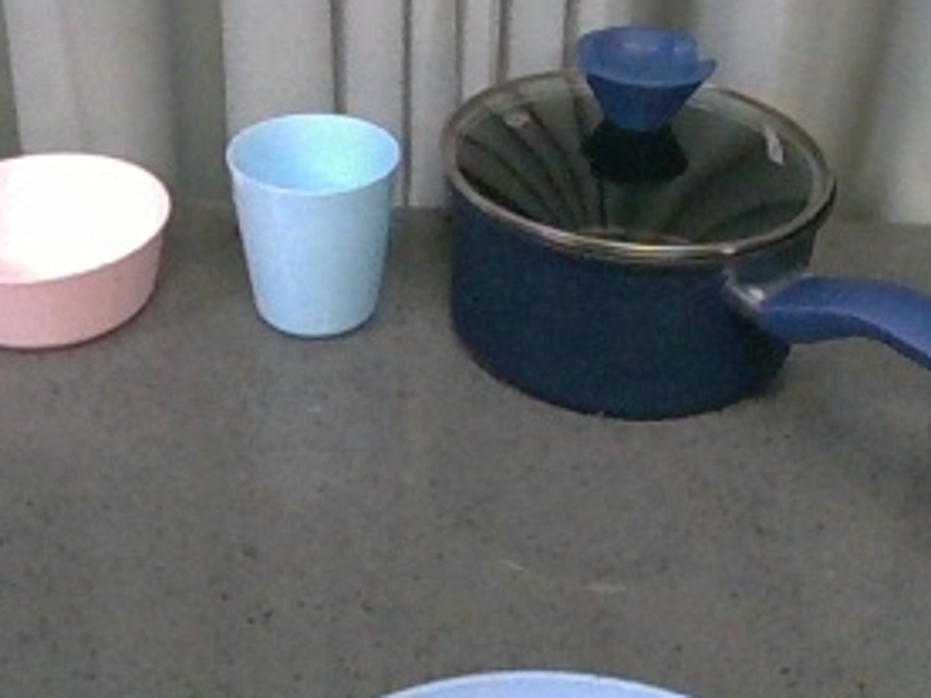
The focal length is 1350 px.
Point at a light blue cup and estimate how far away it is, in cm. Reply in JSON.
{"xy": [342, 234], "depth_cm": 57.9}
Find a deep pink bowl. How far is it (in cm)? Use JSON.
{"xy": [35, 244], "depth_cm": 65.2}
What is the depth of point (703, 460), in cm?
53.6
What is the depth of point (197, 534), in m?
0.49
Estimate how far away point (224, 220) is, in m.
0.69
